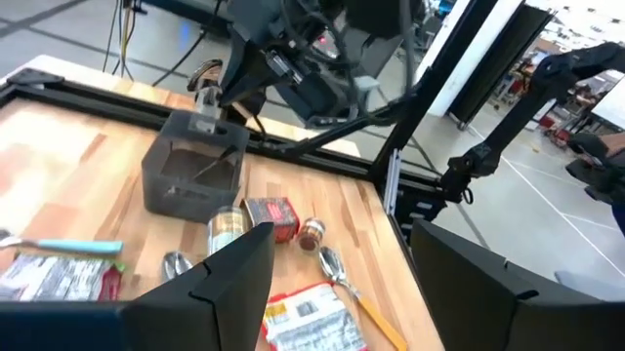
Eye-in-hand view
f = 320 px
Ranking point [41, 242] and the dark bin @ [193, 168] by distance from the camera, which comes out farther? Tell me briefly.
Probably the dark bin @ [193, 168].

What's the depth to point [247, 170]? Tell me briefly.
64.5 cm from the camera.

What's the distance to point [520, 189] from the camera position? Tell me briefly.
It's 364.8 cm away.

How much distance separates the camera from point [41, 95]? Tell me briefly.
About 55.4 cm from the camera.

